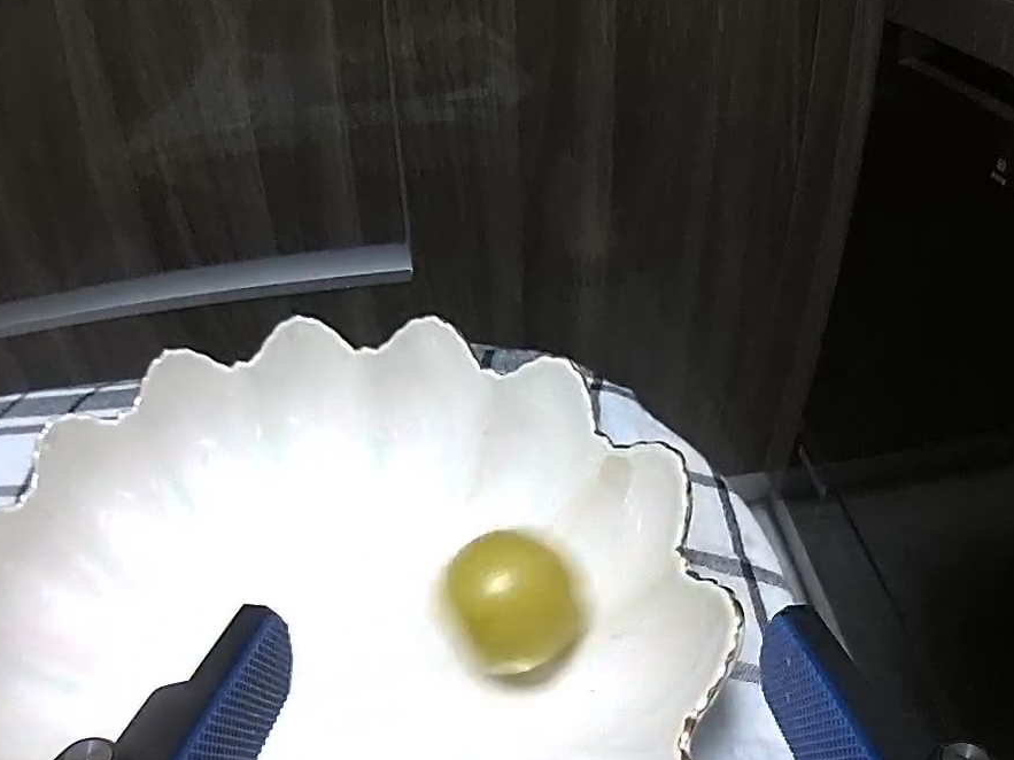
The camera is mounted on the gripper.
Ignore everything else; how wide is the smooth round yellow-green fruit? Approximately 4.0 cm.
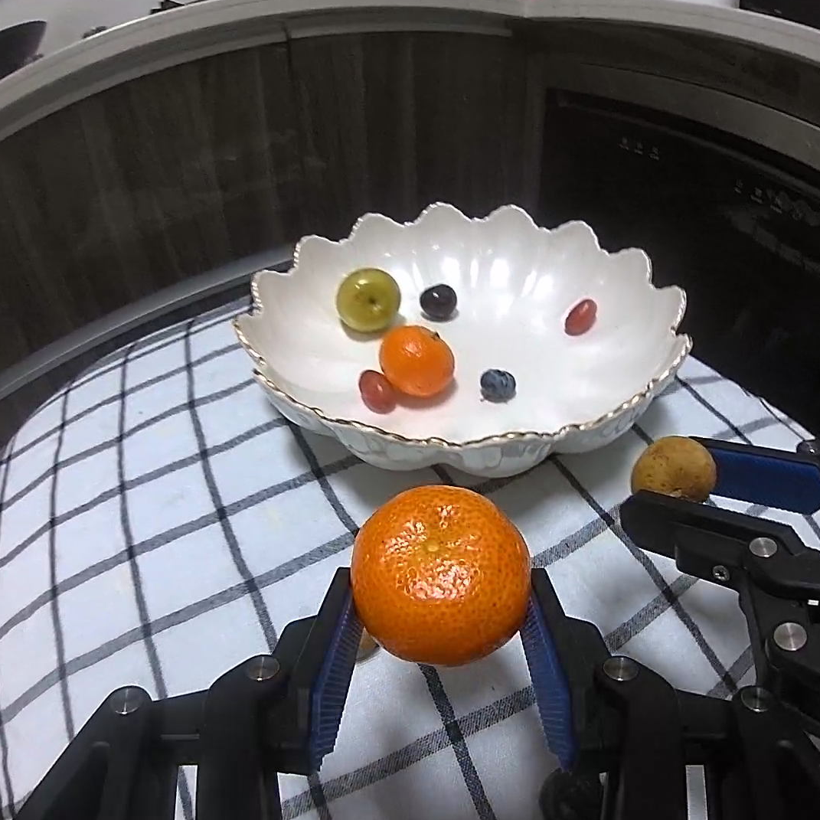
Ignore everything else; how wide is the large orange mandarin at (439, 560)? Approximately 4.1 cm.
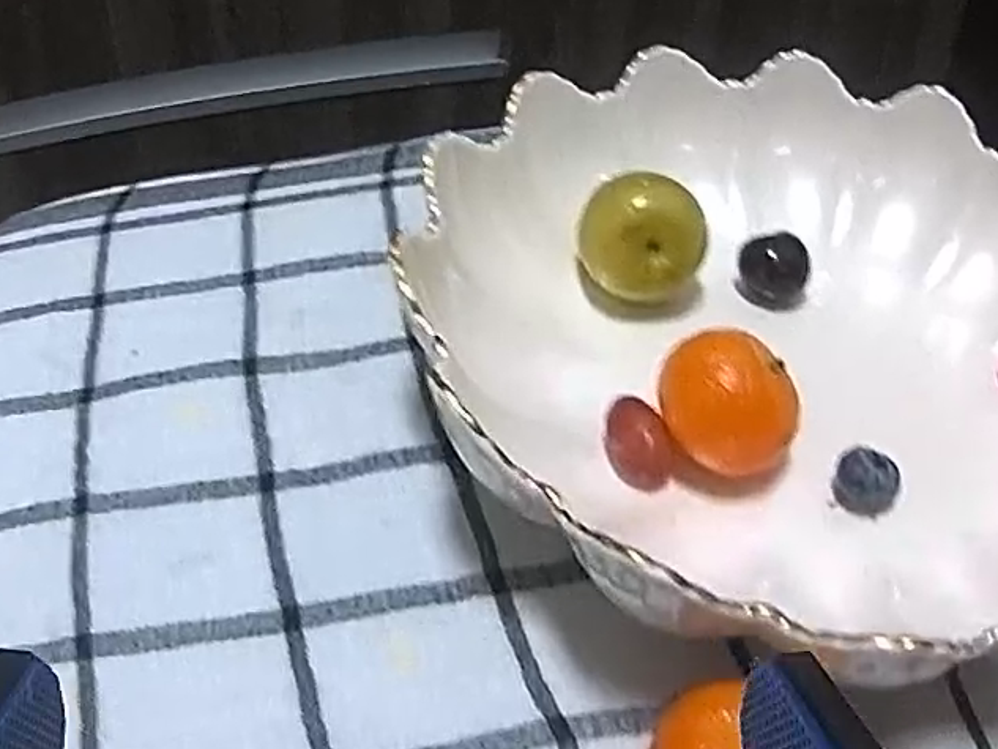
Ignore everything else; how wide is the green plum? Approximately 4.7 cm.
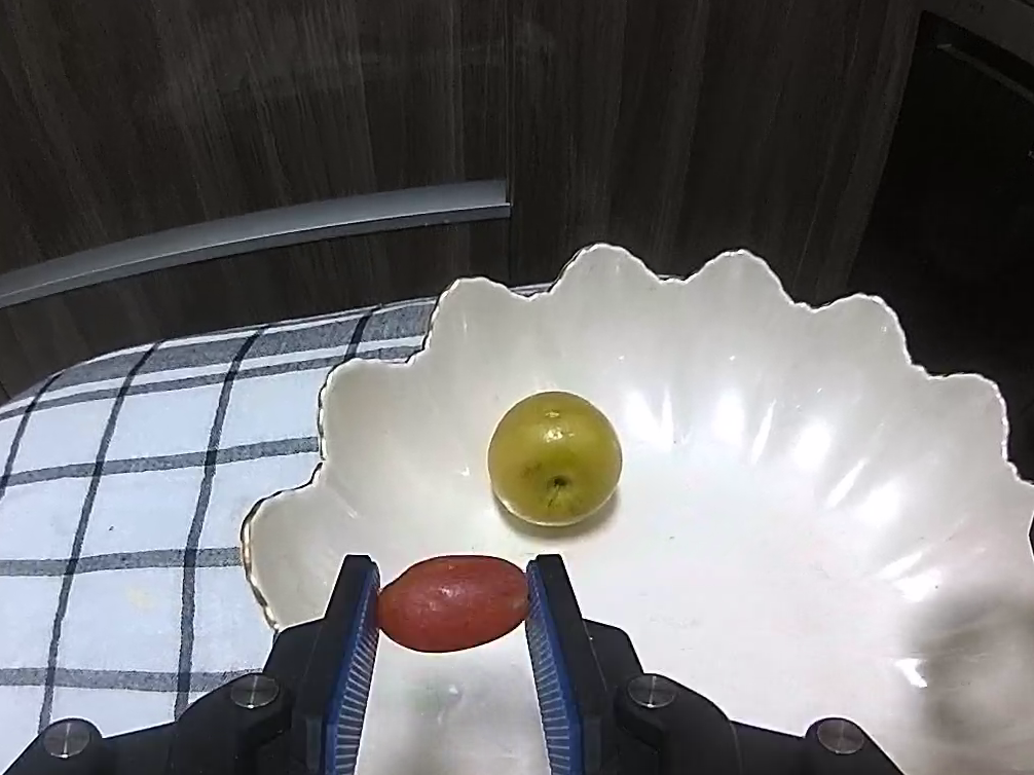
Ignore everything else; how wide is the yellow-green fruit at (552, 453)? Approximately 4.7 cm.
